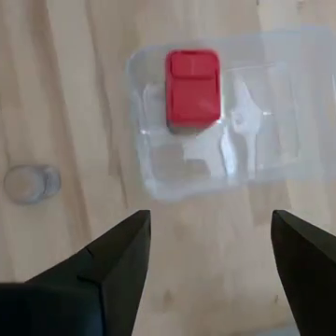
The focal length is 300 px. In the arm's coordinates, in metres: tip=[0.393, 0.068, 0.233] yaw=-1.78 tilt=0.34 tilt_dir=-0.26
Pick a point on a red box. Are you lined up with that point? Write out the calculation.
Red box: pixel (193, 88)
Where the gripper would land: (186, 180)
Error right in the image ≈ 0.003 m
Error up in the image ≈ 0.084 m
Image right, in the arm's axes = (cos(yaw), sin(yaw)) = (cos(-1.78), sin(-1.78)) = (-0.208, -0.978)
Image up, in the arm's axes = (-sin(yaw), cos(yaw)) = (0.978, -0.208)
Move = error right × image right + error up × image up = 0.003 × (-0.208, -0.978) + 0.084 × (0.978, -0.208) = (0.082, -0.020) m
Target = tip + move = (0.393, 0.068) + (0.082, -0.020) = (0.475, 0.048) m
Length of the move = √(0.082² + (-0.020)²) = 0.084 m
Lined up (within 0.02 m)? 0.084 ≥ 0.02, so no
